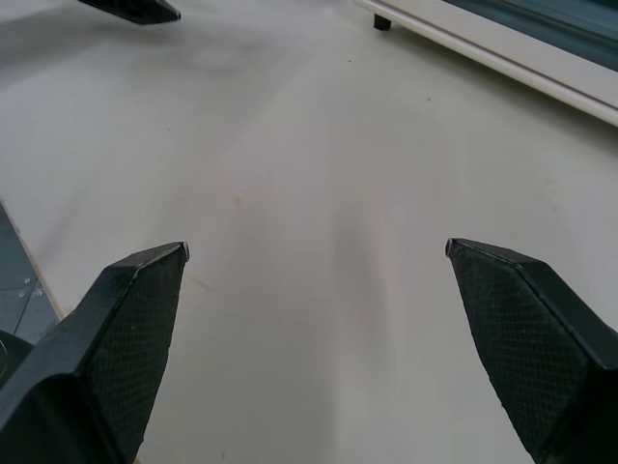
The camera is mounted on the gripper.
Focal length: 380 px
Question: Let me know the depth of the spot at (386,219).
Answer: Close to 7.6 inches.

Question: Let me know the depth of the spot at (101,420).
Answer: Close to 2.3 inches.

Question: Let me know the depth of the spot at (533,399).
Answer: Close to 2.7 inches.

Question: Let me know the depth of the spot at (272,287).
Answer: Close to 6.5 inches.

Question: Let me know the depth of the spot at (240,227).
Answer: Close to 7.4 inches.

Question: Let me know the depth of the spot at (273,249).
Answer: Close to 7.1 inches.

